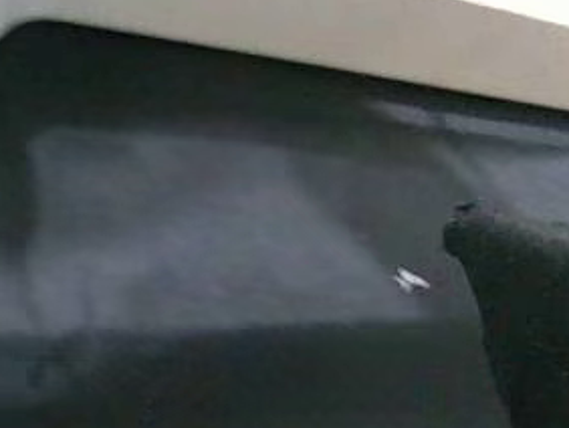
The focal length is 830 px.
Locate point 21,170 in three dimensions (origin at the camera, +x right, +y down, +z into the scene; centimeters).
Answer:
(-5.8, -0.9, 17.5)

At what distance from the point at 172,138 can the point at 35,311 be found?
0.06m

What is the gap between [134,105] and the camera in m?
0.20

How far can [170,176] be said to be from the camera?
196mm

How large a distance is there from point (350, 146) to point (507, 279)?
0.15 metres

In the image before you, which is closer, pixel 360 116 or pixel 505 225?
pixel 505 225

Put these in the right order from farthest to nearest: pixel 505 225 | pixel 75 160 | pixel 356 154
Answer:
pixel 356 154 > pixel 75 160 > pixel 505 225

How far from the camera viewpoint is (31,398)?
156mm

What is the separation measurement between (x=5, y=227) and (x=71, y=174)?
0.02 m

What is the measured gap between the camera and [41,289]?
16.2cm

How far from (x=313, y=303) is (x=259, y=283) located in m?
0.01

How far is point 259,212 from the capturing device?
0.21 metres

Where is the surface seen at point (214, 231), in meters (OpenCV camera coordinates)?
(-0.017, 0.004, 0.195)

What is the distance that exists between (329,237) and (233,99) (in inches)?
1.82

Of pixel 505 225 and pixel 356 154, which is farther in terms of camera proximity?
pixel 356 154

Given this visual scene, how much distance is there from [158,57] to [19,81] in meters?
0.04

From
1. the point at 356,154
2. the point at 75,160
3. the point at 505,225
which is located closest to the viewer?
the point at 505,225

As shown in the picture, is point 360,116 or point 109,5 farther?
point 360,116

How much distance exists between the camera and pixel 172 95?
0.21 metres

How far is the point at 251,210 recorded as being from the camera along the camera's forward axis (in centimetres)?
20.6

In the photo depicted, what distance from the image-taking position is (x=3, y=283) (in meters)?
0.16

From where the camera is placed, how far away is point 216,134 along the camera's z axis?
0.21m

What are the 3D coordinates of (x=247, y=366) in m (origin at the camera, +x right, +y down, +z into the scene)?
(-0.009, 0.034, 0.187)
